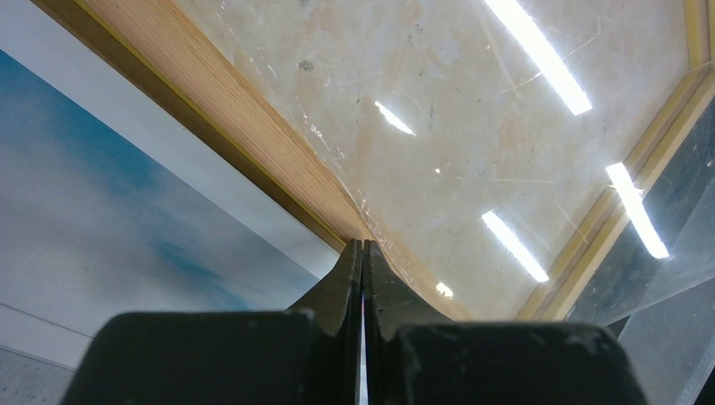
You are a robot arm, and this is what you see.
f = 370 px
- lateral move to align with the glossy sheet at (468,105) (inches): right: 2.2
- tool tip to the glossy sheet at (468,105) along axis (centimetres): 8.3
